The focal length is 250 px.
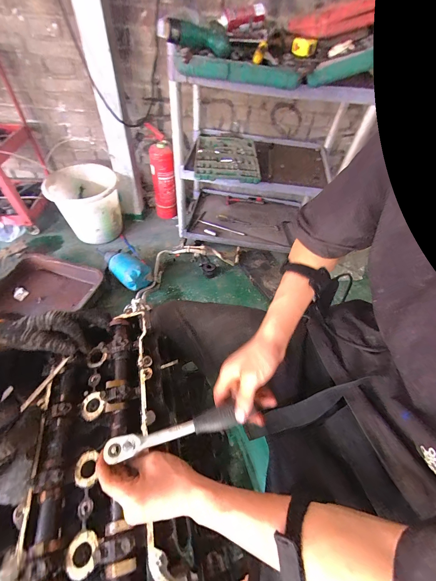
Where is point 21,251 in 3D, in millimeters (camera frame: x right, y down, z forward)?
(-983, -195, 1263)

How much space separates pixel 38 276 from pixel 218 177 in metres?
0.984

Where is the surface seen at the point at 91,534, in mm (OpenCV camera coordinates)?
(-157, 304, 315)

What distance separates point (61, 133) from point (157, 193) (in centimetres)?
61.6

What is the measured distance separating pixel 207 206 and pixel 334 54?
0.887 meters

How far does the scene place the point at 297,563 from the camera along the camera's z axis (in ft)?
0.741

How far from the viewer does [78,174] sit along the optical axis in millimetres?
1350

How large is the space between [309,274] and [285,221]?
118.3 centimetres

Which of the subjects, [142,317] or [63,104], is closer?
[142,317]

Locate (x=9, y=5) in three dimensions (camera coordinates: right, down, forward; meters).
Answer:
(-0.919, -1.257, 1.112)

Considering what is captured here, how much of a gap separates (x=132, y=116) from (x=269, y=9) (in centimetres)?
79.5

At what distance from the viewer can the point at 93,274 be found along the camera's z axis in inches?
45.62

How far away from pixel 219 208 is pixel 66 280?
3.040 feet

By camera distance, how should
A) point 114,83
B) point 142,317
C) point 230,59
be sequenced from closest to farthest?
1. point 142,317
2. point 230,59
3. point 114,83

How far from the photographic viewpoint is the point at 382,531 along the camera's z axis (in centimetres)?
22.6

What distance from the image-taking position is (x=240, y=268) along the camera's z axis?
135.1 centimetres

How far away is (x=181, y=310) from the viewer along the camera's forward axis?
0.548m

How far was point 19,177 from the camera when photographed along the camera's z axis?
1.602m

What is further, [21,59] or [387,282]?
[21,59]

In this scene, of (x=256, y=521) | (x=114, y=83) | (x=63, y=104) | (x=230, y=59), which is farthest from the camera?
(x=63, y=104)

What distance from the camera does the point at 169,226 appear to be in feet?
5.314

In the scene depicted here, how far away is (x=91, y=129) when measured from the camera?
4.855 ft

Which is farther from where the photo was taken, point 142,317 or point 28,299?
point 28,299
